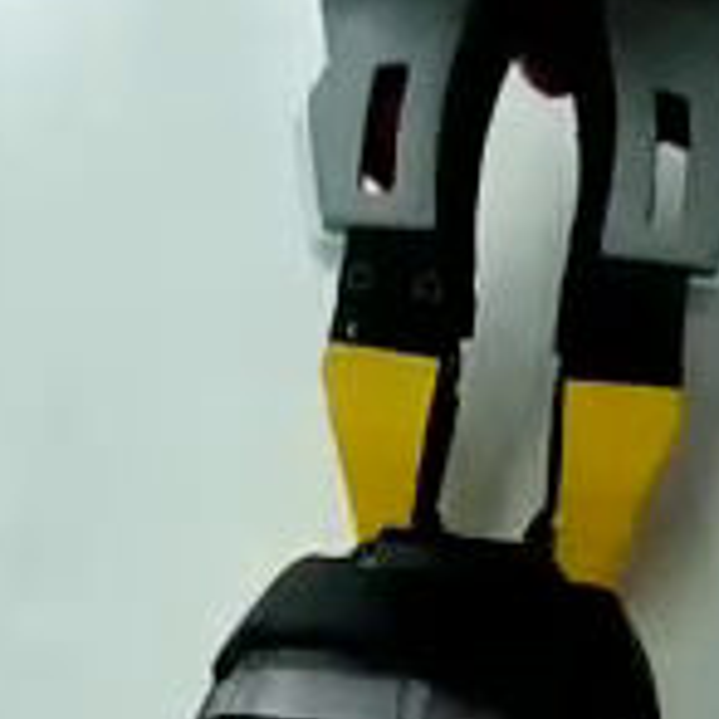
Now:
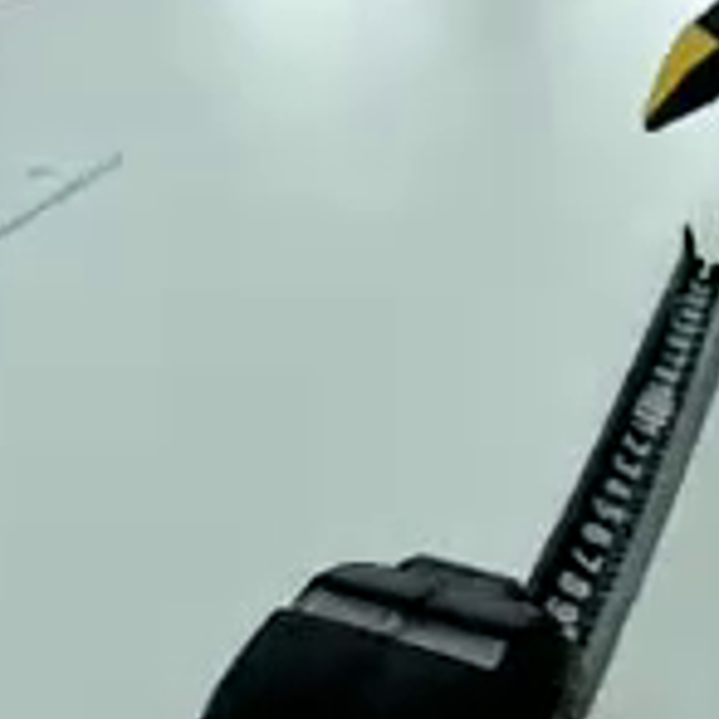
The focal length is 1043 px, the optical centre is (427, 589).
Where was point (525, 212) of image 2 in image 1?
[285, 81]
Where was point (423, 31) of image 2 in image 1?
out of view
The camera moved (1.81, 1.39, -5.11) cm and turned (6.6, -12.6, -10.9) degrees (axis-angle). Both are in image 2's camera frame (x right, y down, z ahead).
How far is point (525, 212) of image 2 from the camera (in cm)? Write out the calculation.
Match in image 1: (285, 81)
Lens distortion: too large to triangulate
Estimated depth ≈ 43.0 cm
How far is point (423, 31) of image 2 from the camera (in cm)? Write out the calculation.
Match in image 1: out of view, so can't triangulate
Estimated depth ≈ 67.8 cm
